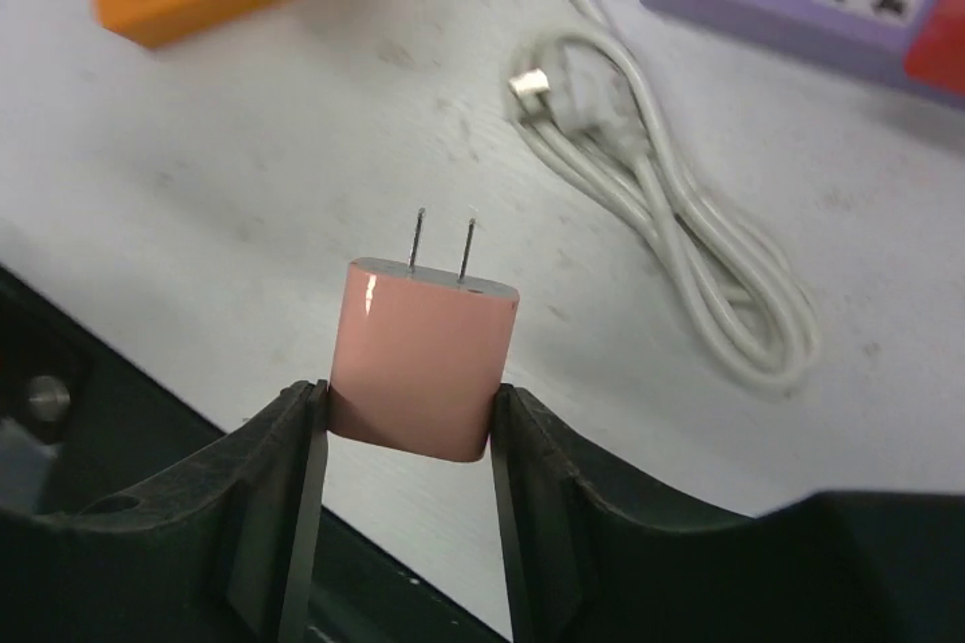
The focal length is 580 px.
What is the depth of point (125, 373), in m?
0.35
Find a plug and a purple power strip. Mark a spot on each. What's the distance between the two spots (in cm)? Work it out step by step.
Plug: pixel (426, 322), depth ≈ 13.2 cm
Purple power strip: pixel (853, 34), depth ≈ 20.2 cm
Difference across the image ≈ 18.2 cm
Depth difference = 20.2 - 13.2 = 7.0 cm
Distance = √(difference across the image² + depth difference²) = √(18.2² + 7.0²) = 19.5 cm
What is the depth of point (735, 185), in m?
0.24
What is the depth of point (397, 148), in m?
0.29
